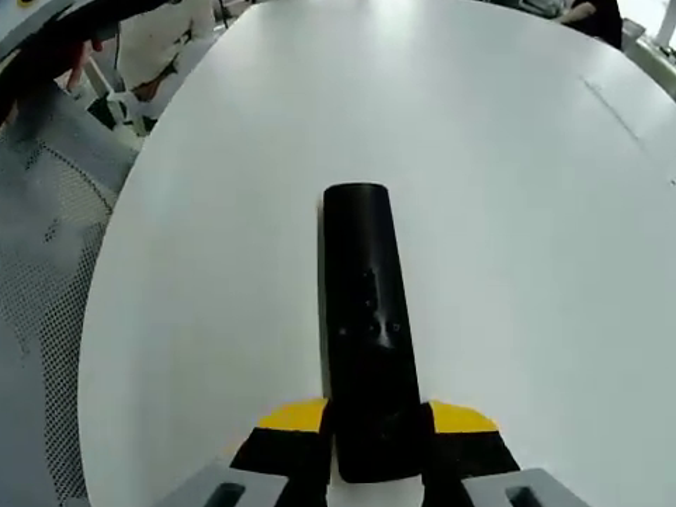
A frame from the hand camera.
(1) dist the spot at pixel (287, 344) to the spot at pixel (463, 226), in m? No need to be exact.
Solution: approx. 0.12 metres
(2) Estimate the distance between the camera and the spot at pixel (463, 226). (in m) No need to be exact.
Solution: approx. 0.16 metres
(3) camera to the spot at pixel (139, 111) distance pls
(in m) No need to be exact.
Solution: approx. 0.81 metres
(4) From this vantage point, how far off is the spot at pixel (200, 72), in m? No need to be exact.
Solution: approx. 0.31 metres
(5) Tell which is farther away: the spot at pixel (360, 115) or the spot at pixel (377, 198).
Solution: the spot at pixel (360, 115)
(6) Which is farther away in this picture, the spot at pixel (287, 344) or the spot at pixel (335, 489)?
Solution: the spot at pixel (287, 344)
